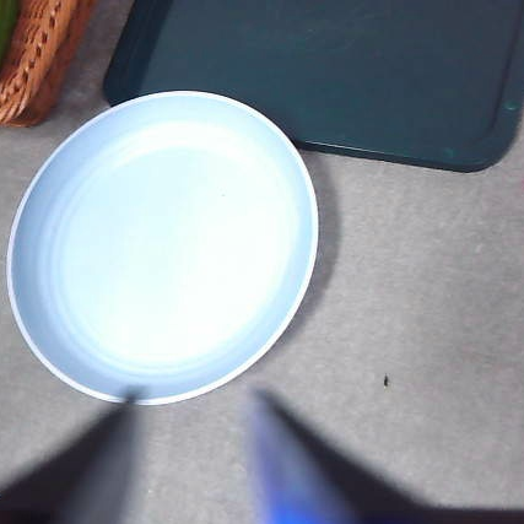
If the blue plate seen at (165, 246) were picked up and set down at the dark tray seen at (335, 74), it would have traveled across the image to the right.
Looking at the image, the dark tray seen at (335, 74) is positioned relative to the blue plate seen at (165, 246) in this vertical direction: up.
